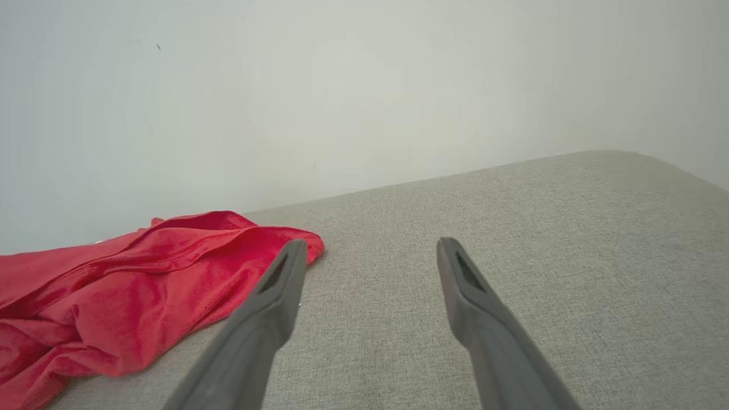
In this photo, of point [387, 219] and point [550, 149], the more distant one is point [550, 149].
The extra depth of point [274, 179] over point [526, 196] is 29.2 cm.
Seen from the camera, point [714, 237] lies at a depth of 23.2 cm.
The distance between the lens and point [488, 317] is 7.6 cm.
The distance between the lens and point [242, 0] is 52.7 cm.
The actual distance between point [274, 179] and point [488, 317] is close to 59.4 cm.
